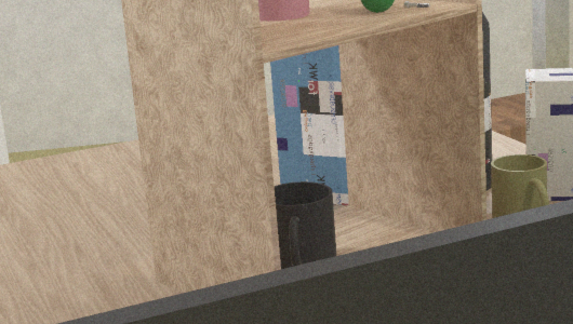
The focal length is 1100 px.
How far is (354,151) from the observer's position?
1.468 metres

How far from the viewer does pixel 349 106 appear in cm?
145.2

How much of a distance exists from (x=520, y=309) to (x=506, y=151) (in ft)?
3.415

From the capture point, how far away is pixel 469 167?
51.36 inches

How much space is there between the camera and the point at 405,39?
1336mm

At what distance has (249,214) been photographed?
44.51 inches

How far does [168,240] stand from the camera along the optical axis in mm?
1280

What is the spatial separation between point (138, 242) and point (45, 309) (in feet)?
0.679

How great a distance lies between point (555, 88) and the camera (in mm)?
1431

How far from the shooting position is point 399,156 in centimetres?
139.9

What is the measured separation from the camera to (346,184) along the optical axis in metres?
1.515

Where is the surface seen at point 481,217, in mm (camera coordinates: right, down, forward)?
(233, 66, 1310)

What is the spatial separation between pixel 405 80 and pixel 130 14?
0.352m

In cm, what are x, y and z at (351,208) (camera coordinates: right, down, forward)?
(8.8, 6.4, 148.9)

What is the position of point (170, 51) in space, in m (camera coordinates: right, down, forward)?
(-0.123, -0.117, 1.172)

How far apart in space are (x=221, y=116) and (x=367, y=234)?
347 millimetres
